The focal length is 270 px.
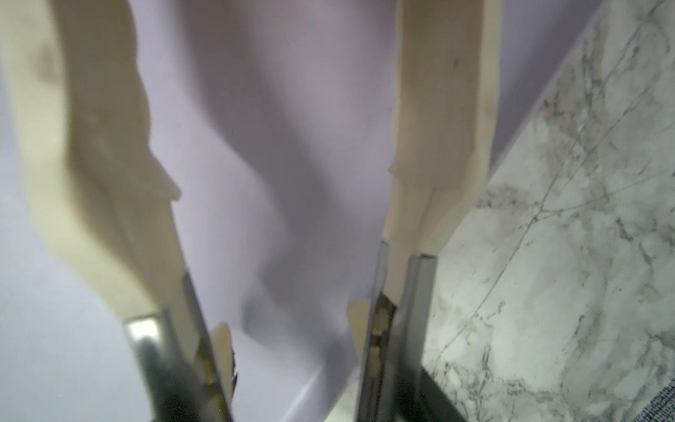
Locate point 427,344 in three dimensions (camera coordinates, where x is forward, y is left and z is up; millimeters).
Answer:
(157, -48, -68)

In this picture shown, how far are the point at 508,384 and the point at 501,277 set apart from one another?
0.312 ft

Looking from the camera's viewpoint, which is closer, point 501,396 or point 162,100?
point 162,100

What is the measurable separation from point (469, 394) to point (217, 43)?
0.23 m

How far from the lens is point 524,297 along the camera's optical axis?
6.90 inches

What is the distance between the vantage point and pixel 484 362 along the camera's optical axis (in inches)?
7.27

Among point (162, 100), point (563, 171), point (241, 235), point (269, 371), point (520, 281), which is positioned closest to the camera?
point (162, 100)

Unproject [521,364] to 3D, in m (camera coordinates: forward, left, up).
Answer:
(0.202, -0.124, -0.097)

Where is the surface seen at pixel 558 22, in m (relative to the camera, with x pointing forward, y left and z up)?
(0.107, -0.082, 0.066)

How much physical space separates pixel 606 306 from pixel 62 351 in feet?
1.02

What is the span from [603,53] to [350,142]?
5.00 inches

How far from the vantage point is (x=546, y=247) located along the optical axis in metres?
0.17

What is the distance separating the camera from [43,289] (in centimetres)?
7.2

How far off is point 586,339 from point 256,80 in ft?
0.93

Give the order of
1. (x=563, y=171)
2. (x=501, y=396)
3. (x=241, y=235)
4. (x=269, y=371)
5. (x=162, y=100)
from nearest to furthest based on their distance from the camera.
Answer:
(x=162, y=100) → (x=241, y=235) → (x=269, y=371) → (x=563, y=171) → (x=501, y=396)

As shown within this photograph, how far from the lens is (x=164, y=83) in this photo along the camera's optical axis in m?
0.07

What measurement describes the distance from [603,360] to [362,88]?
303mm

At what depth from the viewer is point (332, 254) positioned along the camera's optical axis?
10.7cm

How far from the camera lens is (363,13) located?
8.0 centimetres

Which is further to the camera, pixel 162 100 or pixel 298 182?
pixel 298 182

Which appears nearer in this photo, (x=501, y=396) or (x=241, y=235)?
(x=241, y=235)

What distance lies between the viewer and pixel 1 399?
0.08m

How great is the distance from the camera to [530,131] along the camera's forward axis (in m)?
0.13
